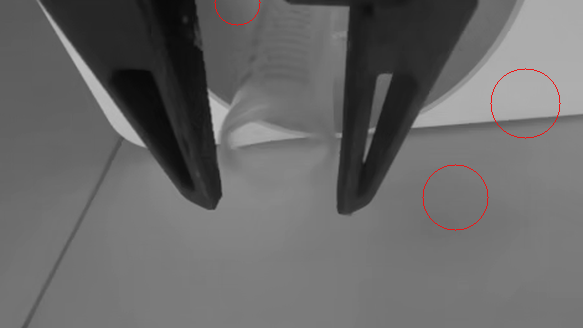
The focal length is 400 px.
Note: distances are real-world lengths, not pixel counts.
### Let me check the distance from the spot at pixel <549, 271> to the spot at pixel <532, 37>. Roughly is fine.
Approximately 14cm

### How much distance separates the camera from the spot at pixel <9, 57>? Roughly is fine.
Approximately 42cm

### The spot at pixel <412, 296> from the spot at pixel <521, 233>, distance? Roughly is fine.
Approximately 8cm

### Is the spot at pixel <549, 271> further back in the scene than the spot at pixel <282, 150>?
No

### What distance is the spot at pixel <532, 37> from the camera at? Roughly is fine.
Approximately 24cm

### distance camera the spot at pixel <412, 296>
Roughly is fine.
Approximately 20cm

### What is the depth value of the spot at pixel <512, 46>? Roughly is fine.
Approximately 24cm

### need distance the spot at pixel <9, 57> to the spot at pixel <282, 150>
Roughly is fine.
Approximately 32cm

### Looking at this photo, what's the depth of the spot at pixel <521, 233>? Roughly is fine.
Approximately 22cm

